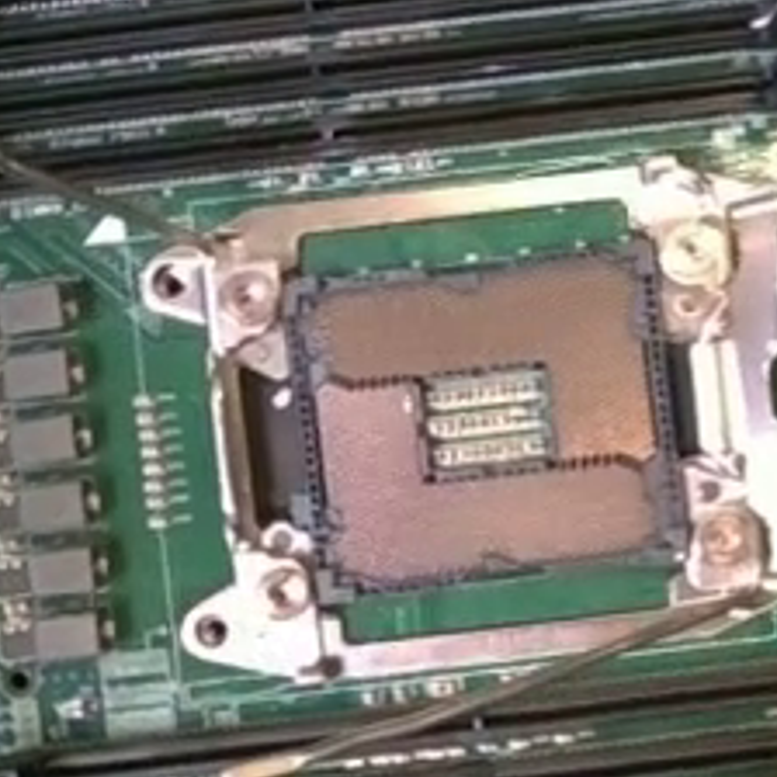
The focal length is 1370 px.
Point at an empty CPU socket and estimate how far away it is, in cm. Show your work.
Position in the image: (480, 431)
Edge pixels: (314, 438), (666, 403)
Size in the image = sqrt((666 - 314)**2 + (438 - 403)**2) = 354 px
True size ~ 5.6 cm
Depth = focal length * true size / size in the image = 1370 * 5.6 / 354 = 21.7 cm
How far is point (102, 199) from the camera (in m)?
0.22
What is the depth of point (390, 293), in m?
0.22
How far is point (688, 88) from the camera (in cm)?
21.5
